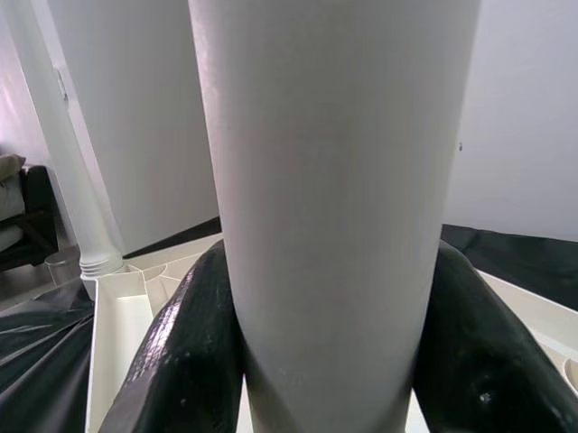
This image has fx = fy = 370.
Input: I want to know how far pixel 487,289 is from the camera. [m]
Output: 0.063 m
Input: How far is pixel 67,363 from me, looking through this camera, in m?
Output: 0.335 m
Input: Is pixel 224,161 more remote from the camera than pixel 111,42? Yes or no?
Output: No
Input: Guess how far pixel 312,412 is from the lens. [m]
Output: 0.062 m
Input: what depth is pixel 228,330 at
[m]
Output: 0.060 m
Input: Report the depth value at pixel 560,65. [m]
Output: 0.439 m
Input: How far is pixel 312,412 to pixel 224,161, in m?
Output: 0.045 m
